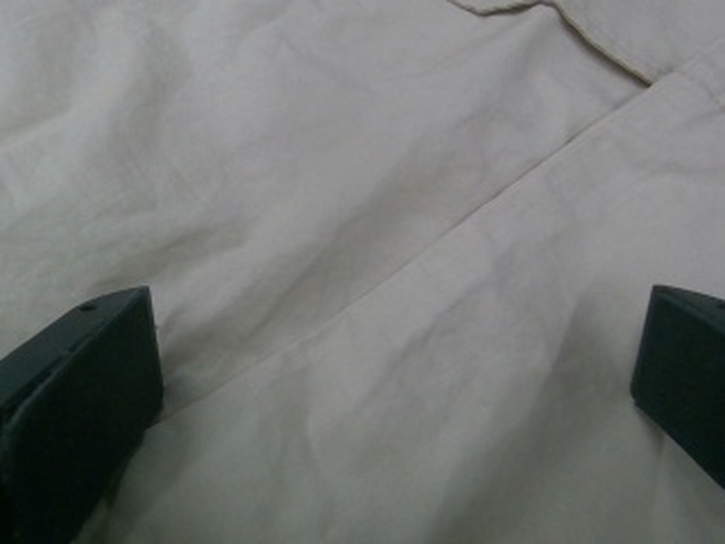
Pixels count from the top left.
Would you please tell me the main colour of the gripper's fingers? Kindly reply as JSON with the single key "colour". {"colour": "black"}
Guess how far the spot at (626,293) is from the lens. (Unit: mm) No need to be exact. 104 millimetres
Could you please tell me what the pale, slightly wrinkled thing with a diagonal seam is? It is a piece of fabric, possibly a garment.
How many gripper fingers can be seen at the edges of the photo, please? There are two gripper fingers in view.
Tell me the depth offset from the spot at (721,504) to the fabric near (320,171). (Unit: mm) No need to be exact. 29 millimetres
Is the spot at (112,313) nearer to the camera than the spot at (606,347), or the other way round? the spot at (112,313)
